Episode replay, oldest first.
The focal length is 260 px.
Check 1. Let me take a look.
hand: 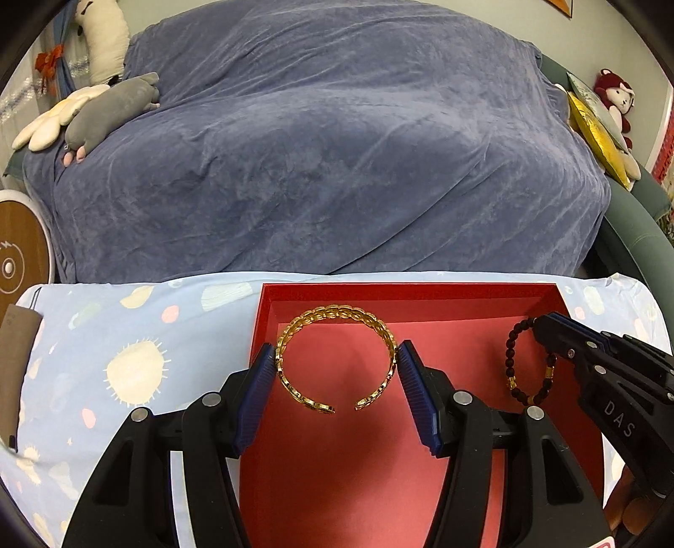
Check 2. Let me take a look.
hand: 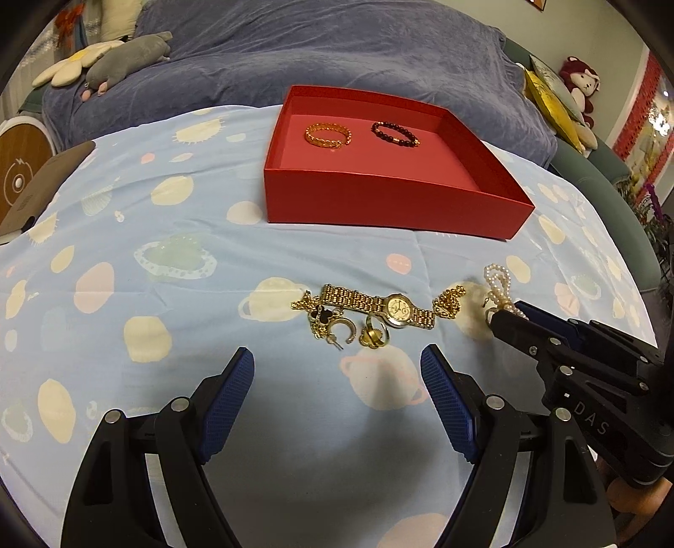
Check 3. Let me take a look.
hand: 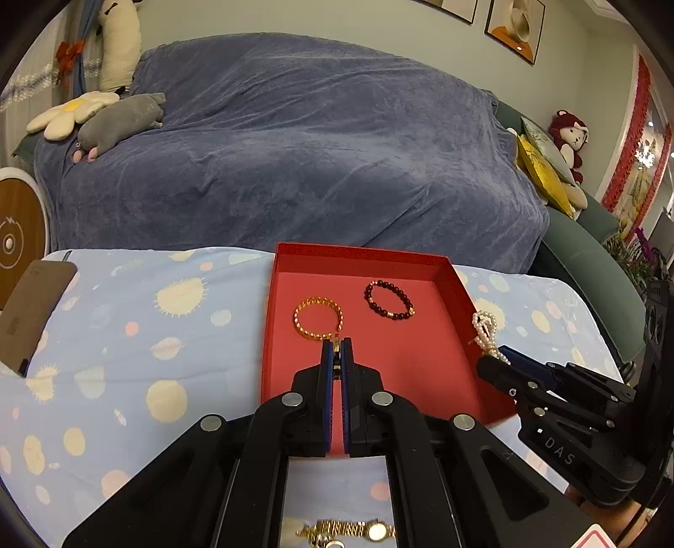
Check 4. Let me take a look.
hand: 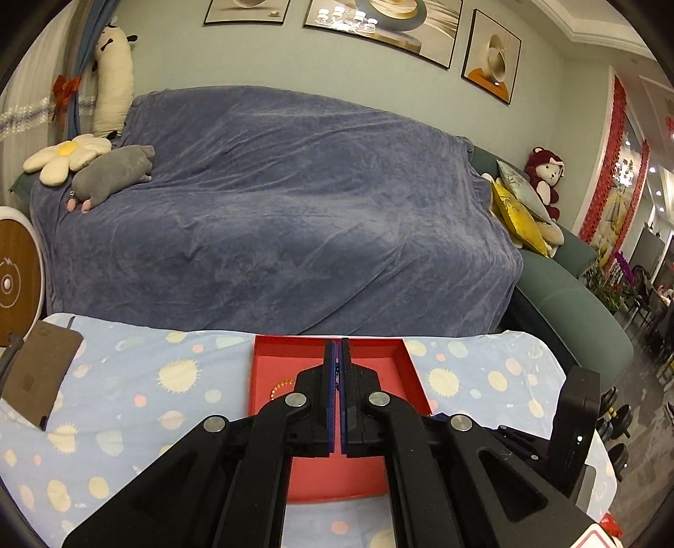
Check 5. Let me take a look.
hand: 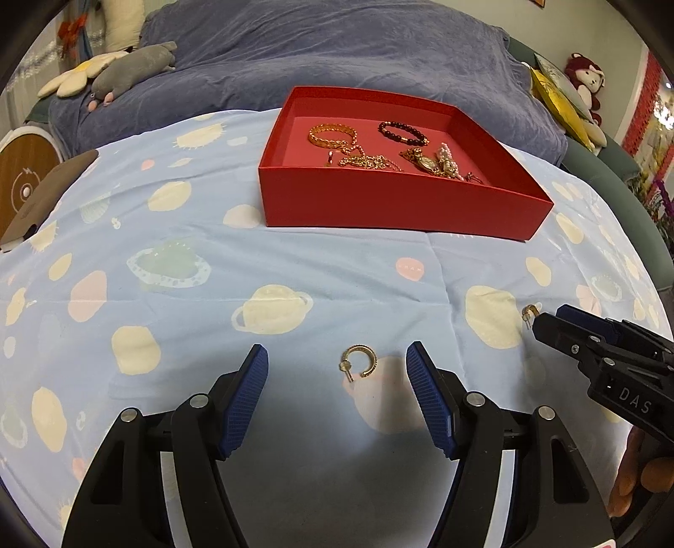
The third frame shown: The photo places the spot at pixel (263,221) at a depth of 738 mm.
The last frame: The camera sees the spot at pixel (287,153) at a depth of 244 mm.
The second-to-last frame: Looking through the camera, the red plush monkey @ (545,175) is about 1458 mm away.
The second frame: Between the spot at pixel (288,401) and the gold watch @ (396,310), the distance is 86 mm.
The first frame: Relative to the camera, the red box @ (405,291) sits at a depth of 171 mm.
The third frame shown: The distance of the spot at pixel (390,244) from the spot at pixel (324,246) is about 551 mm.
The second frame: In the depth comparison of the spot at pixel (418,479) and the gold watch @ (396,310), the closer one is the spot at pixel (418,479).
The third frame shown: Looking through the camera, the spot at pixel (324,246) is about 323 mm away.
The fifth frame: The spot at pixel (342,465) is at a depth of 98 mm.
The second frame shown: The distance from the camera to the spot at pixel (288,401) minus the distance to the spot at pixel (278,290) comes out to -36 mm.
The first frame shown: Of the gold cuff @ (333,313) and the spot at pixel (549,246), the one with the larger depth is the spot at pixel (549,246).
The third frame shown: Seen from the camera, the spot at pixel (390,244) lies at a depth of 835 mm.
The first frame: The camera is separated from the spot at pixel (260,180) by 546 mm.
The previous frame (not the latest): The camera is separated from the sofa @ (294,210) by 881 mm.
